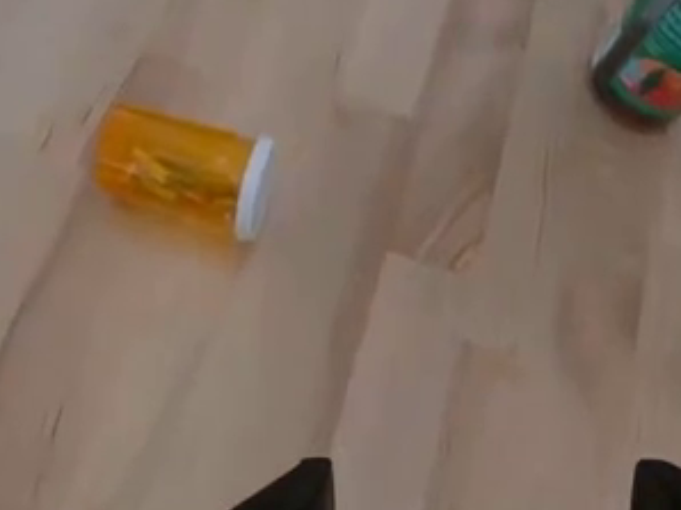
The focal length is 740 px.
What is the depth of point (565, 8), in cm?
44.8
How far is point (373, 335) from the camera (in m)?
0.34
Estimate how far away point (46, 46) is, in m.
0.34
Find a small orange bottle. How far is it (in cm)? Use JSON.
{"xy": [179, 168], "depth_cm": 30.3}
